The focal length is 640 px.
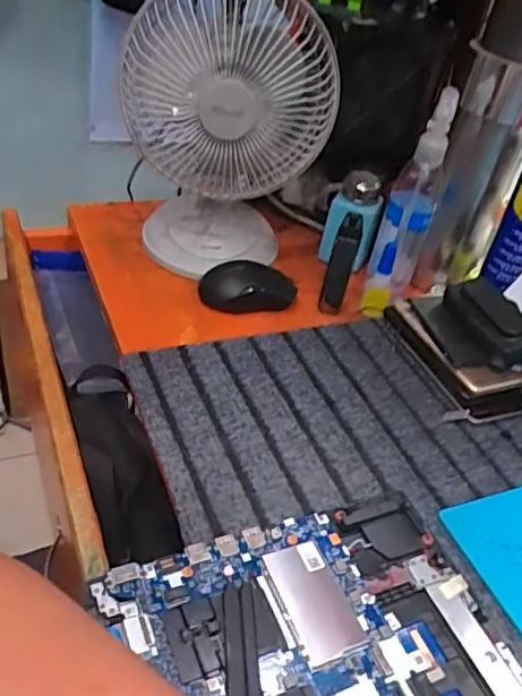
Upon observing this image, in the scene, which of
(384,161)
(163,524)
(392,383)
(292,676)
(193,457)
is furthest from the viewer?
(384,161)

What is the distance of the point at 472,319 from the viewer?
2.021 ft

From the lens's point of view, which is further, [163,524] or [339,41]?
[339,41]

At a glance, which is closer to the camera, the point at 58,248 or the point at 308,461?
the point at 308,461

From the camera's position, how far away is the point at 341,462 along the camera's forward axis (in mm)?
514

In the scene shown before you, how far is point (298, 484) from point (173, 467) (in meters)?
0.097

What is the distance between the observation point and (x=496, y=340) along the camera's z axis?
23.16 inches

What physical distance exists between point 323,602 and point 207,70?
1.630ft

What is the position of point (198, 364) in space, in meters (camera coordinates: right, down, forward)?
(-0.056, 0.016, 0.576)

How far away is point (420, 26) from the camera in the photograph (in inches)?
29.35

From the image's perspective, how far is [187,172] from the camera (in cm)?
67.3

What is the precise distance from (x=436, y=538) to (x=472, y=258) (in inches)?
15.41

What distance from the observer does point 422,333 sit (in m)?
0.641

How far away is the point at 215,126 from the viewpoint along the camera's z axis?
2.036 ft

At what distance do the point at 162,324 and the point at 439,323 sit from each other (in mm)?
275

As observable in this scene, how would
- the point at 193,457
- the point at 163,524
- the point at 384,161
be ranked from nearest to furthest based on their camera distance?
the point at 193,457
the point at 163,524
the point at 384,161

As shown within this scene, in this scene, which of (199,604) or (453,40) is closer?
(199,604)

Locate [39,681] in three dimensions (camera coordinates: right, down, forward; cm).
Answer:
(-8.7, 13.1, 24.4)

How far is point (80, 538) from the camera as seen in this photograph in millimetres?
425

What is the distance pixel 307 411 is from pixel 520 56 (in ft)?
1.314

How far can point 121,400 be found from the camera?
2.091ft

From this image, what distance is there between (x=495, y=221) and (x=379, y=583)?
18.05 inches

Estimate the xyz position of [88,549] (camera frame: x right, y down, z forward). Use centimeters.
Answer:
(-11.5, 13.5, 42.0)
